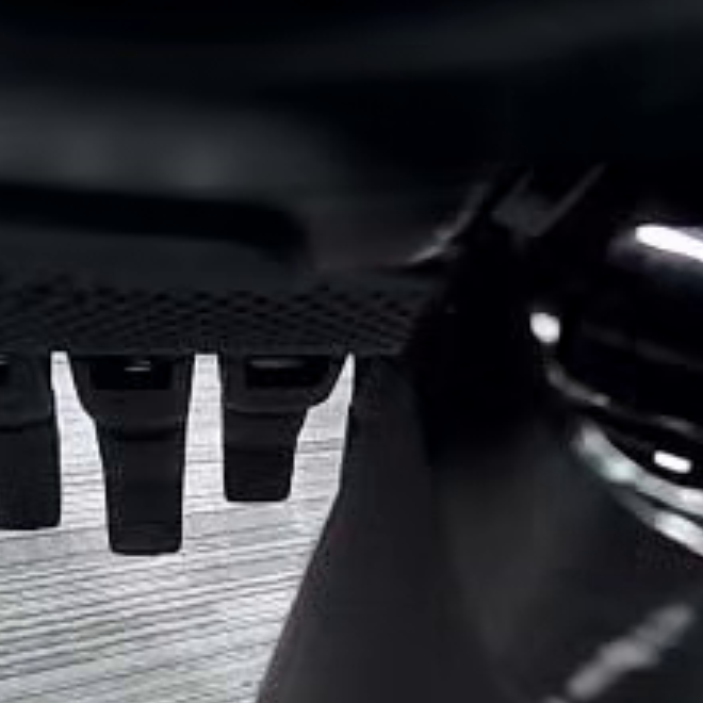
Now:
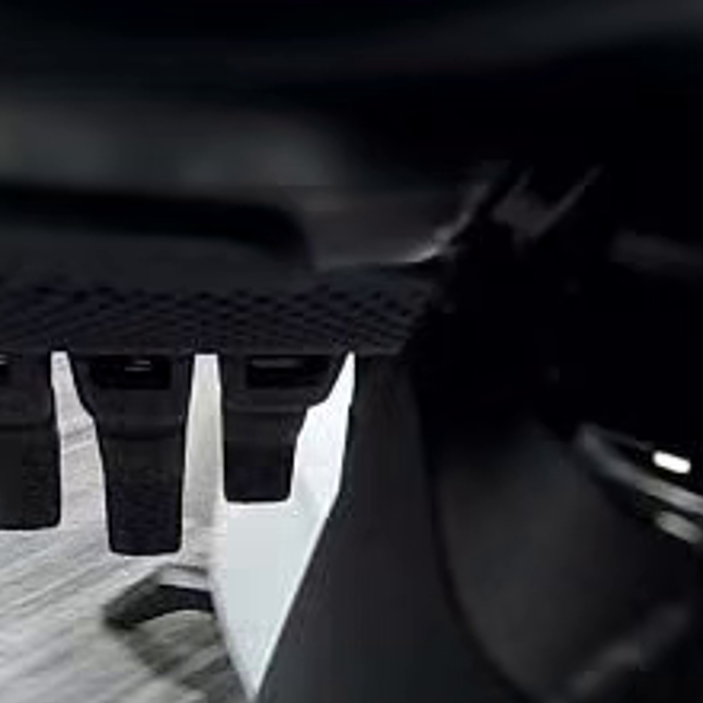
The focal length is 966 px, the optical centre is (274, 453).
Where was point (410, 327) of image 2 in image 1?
on the gripper
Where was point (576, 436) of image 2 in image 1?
on the gripper
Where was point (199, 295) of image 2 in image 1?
on the gripper
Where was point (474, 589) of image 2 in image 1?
on the gripper
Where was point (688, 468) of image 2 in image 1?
on the gripper
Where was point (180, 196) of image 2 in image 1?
on the gripper
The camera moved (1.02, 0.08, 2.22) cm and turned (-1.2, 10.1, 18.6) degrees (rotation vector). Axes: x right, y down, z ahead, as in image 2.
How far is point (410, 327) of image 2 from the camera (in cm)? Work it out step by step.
Match in image 1: it moves with the camera, so can't triangulate
Depth by eye ≈ 7.7 cm
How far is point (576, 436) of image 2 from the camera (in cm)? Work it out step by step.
Match in image 1: it moves with the camera, so can't triangulate
Depth by eye ≈ 6.7 cm
